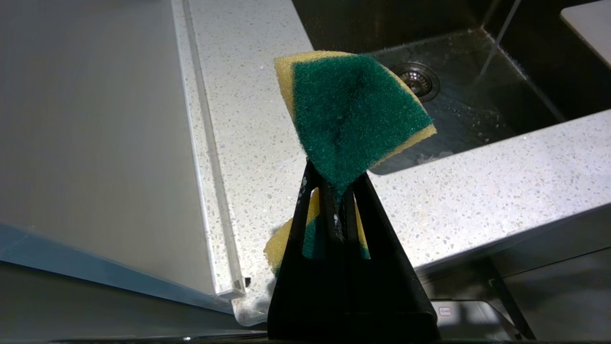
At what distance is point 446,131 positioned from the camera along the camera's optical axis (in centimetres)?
61.1

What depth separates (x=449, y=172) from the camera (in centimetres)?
31.8

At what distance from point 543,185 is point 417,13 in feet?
1.720

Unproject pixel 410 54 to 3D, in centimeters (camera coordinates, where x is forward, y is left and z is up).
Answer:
(73.5, -24.9, 28.9)

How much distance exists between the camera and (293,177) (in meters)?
0.307

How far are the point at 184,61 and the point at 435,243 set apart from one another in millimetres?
309

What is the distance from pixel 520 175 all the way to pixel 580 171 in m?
0.063

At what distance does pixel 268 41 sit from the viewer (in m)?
0.389

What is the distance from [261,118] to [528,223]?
0.286 metres

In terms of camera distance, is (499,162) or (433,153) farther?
(433,153)

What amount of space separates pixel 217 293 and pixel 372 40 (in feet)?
2.150

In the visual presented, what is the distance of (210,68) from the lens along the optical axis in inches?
14.70

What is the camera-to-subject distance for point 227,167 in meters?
0.316

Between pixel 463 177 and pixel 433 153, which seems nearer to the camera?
pixel 463 177

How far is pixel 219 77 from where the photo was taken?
1.201ft

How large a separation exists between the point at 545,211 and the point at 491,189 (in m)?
0.052

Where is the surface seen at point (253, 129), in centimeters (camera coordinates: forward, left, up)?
(33.3, 5.7, 5.0)

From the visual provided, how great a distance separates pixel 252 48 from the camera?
38.4cm

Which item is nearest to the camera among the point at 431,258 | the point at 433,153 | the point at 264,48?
the point at 431,258

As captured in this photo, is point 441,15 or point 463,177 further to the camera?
point 441,15

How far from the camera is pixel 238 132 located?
0.332 metres

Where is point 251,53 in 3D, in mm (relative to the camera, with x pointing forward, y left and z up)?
(381, 67, 151)

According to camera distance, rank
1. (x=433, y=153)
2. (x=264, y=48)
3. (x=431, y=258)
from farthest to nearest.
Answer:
(x=433, y=153) > (x=264, y=48) > (x=431, y=258)
